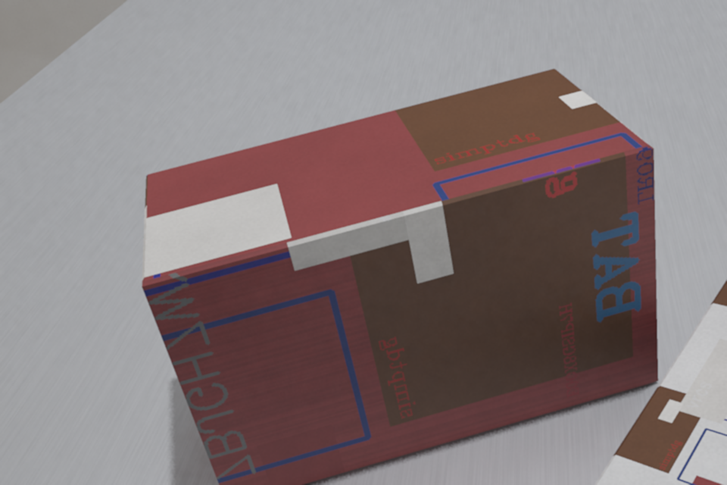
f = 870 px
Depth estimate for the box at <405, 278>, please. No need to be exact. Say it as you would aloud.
Twenty-one centimetres.

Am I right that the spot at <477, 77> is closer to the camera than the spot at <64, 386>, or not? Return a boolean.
False

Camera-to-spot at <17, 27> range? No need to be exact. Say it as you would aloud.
Four hundred seventeen centimetres.

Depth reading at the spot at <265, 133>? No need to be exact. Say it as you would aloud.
Forty-six centimetres.

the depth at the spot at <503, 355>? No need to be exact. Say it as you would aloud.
Twenty-three centimetres.

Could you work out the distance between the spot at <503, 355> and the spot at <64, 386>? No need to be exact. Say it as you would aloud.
Sixteen centimetres.

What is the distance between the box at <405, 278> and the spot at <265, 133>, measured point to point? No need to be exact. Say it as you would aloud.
Twenty-six centimetres.

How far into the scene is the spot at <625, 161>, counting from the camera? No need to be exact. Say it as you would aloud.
Twenty-one centimetres.

